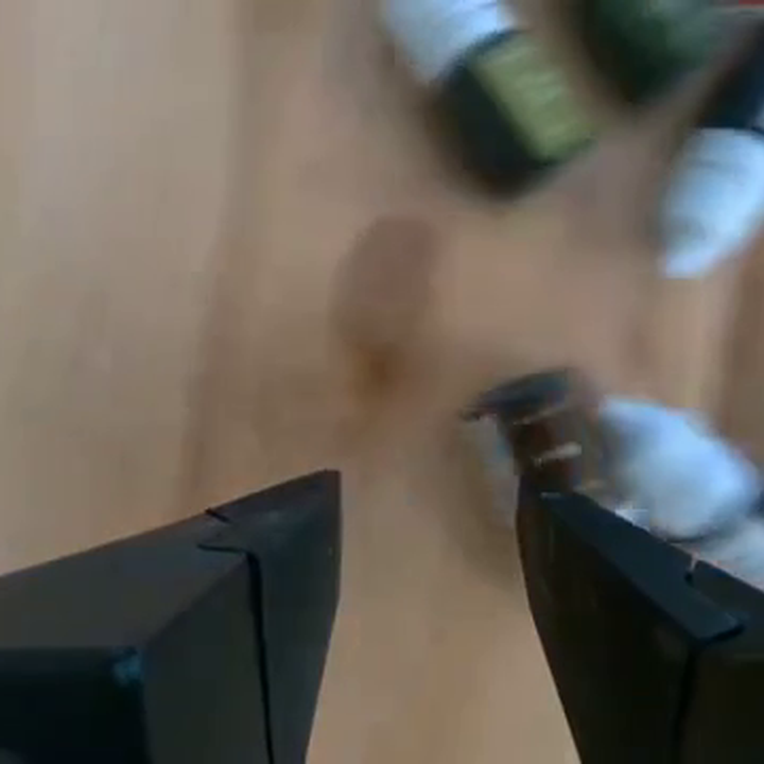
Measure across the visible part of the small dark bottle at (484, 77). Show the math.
Physical size ≈ 2.1 cm
Edges: (435, 105), (537, 49)
Size in the image = √((537 - 435)² + (105 - 49)²) = 116 px
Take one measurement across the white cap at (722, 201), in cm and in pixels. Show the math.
Physical size ≈ 2.7 cm
Edges: (685, 277), (756, 135)
Size in the image = √((756 - 685)² + (277 - 135)²) = 159 px
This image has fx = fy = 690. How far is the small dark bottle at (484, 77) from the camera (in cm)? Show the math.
Depth = focal length × physical size / size in the image = 690 × 2.1 / 116 = 12.5 cm
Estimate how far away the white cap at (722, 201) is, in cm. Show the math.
Depth = focal length × physical size / size in the image = 690 × 2.7 / 159 = 11.7 cm
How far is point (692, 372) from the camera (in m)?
0.14
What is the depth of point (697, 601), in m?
0.07
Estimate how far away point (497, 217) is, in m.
0.13
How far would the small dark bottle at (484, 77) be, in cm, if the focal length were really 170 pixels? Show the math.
Depth = focal length × physical size / size in the image = 170 × 2.1 / 116 = 3.1 cm
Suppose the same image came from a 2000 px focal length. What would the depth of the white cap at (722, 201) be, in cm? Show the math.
Depth = focal length × physical size / size in the image = 2000 × 2.7 / 159 = 34.0 cm
